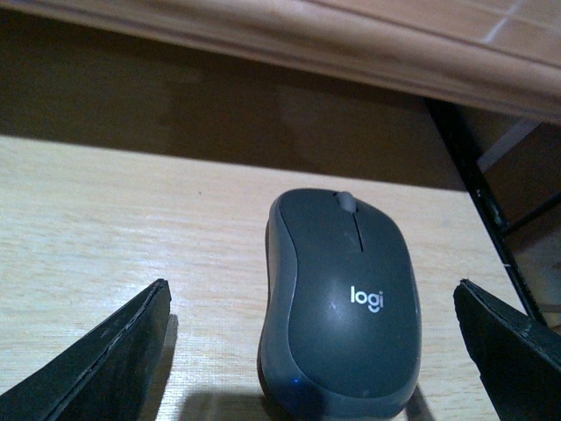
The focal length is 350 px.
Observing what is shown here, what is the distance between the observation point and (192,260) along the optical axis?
0.145 metres

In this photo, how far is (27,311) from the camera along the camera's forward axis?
118 mm

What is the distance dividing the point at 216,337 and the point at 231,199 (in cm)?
6.6

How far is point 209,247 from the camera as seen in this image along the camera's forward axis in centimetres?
15.0

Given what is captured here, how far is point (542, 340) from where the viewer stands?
7.4cm

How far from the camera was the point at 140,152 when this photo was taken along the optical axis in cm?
17.1

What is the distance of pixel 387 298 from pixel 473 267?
94 millimetres

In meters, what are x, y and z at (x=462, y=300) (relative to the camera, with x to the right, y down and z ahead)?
(0.052, 0.024, 0.099)

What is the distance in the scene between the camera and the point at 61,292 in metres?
0.124

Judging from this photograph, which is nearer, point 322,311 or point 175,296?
point 322,311

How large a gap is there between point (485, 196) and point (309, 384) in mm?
168

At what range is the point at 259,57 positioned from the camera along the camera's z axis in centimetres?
14.0

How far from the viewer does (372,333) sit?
108 millimetres

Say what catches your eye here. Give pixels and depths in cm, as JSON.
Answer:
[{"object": "mouse", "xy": [342, 307], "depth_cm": 11.0}]

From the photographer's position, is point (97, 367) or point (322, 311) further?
point (322, 311)

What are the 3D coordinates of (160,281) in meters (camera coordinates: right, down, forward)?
(-0.033, 0.018, 0.096)

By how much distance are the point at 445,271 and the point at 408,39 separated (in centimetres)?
11.1

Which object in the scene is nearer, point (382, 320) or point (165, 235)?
point (382, 320)
